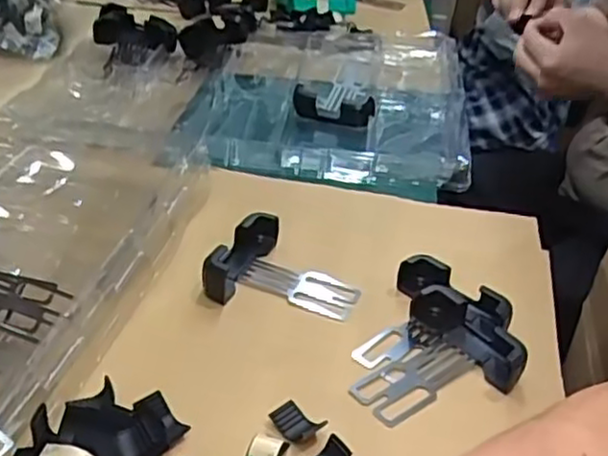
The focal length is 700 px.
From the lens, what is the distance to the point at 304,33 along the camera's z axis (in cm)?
104.3

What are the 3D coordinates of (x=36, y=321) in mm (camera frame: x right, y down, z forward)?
(-182, 65, 477)

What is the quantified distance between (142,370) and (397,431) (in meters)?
0.177

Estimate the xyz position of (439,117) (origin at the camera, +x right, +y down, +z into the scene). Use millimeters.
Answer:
(166, -131, 868)

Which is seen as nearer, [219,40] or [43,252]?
[43,252]

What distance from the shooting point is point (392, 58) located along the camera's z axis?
104.0 centimetres

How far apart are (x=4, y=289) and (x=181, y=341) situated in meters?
0.126

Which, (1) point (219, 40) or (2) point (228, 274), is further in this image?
(1) point (219, 40)

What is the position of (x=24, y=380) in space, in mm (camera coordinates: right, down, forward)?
(-173, 96, 432)

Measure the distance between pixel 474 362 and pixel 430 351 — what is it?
3.3 cm

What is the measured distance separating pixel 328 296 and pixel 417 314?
0.075 meters

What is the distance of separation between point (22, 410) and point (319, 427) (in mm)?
181

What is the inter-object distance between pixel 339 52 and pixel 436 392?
0.664 meters

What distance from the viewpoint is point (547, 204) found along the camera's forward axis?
1043mm

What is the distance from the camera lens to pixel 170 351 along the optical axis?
19.54 inches

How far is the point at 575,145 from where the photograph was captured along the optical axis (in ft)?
3.427

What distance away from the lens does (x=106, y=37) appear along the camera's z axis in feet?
3.236

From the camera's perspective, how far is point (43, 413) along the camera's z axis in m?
0.415

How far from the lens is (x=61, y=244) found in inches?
24.30

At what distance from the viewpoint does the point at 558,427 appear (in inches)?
14.44
